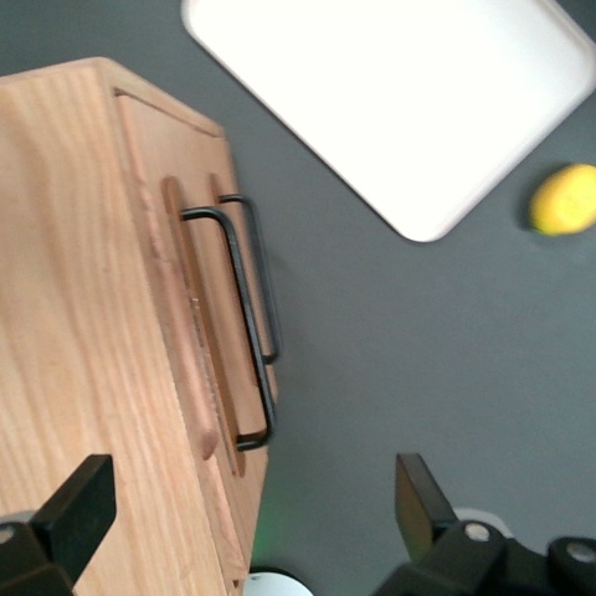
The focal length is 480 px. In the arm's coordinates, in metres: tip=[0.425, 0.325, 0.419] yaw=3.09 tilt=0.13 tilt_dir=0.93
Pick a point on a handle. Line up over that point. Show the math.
Handle: at (256, 440)
Where the gripper would land: (298, 258)
Gap right in the image ≈ -0.021 m
Gap up in the image ≈ -0.085 m
Image right, in the arm's axes = (cos(yaw), sin(yaw)) = (cos(3.09), sin(3.09)) = (-0.999, 0.052)
Image up, in the arm's axes = (-sin(yaw), cos(yaw)) = (-0.052, -0.999)
Move = gap right · image right + gap up · image up = -0.021 · (-0.999, 0.052) + (-0.085) · (-0.052, -0.999) = (0.025, 0.084) m
Target = tip + move = (0.425, 0.325) + (0.025, 0.084) = (0.450, 0.409) m
Distance to move = √(0.025² + 0.084²) = 0.088 m
Lined up to begin with (within 0.02 m)? 0.088 ≥ 0.02, so no
